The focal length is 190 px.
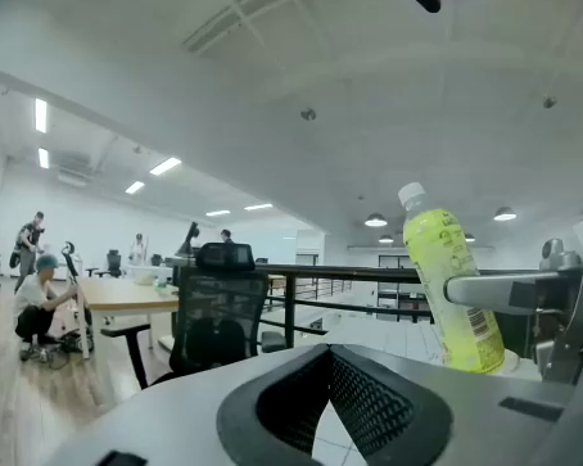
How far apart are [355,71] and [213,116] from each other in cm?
190.6

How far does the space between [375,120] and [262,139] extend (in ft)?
6.099

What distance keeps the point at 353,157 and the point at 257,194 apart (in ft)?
6.856

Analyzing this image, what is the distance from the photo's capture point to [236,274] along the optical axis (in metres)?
1.093

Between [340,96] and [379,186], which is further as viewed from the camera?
[379,186]

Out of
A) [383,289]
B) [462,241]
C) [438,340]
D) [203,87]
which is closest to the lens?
[462,241]

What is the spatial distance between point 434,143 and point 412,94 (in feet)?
3.837

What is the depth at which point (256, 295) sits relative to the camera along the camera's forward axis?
3.409 feet

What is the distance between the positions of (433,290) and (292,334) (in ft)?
3.944

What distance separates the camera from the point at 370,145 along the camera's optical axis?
3.337m

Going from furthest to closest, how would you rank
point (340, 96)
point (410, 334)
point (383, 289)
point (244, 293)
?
point (383, 289)
point (340, 96)
point (244, 293)
point (410, 334)

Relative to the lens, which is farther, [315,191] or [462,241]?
[315,191]

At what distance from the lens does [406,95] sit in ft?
7.268

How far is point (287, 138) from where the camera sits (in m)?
3.410

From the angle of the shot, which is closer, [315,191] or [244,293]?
[244,293]

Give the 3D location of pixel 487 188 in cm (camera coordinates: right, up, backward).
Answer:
(462.8, 122.7, -322.6)

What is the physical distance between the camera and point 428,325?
0.664m

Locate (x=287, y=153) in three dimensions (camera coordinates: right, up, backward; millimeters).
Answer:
(-109, 1472, -3514)

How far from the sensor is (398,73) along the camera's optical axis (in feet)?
6.403

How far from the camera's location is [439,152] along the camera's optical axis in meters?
2.955

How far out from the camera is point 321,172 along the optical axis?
4.356 meters

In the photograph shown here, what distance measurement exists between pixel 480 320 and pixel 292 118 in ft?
11.710

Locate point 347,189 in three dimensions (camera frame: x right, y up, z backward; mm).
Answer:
(1415, 1151, -4828)
